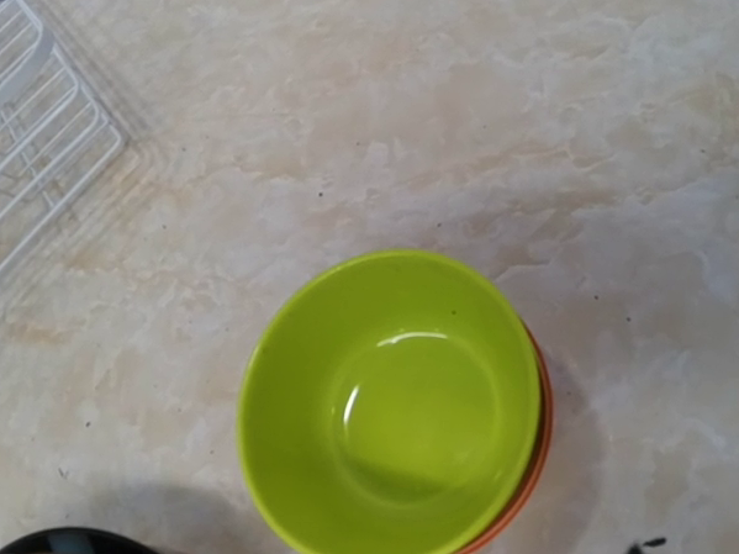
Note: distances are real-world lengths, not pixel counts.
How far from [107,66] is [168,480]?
1.036 ft

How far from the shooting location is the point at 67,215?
0.399 metres

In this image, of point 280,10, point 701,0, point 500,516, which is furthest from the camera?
point 280,10

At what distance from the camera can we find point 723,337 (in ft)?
0.824

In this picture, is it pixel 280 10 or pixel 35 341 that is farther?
pixel 280 10

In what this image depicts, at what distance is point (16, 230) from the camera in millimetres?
412

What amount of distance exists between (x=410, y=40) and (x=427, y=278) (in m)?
0.192

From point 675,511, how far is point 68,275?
362 mm

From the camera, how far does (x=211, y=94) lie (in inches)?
15.62

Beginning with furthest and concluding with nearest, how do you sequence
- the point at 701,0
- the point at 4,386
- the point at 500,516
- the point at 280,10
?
the point at 280,10, the point at 4,386, the point at 701,0, the point at 500,516

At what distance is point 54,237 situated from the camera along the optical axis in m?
0.395

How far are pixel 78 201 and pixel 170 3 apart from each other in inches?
6.86

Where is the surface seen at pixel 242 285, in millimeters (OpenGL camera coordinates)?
(-68, -5, -335)

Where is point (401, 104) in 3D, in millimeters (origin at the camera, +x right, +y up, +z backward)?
(18, 97, -346)

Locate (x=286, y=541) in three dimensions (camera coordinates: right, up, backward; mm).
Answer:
(-28, -89, -202)

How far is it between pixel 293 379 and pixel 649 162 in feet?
0.649

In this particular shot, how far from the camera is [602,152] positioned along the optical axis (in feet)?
0.981

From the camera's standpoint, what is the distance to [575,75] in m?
0.320

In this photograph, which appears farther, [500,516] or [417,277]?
[417,277]

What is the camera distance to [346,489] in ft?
0.799

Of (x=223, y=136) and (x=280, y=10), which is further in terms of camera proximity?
(x=280, y=10)

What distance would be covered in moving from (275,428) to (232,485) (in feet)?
0.253

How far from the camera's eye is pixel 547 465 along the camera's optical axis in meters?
0.256
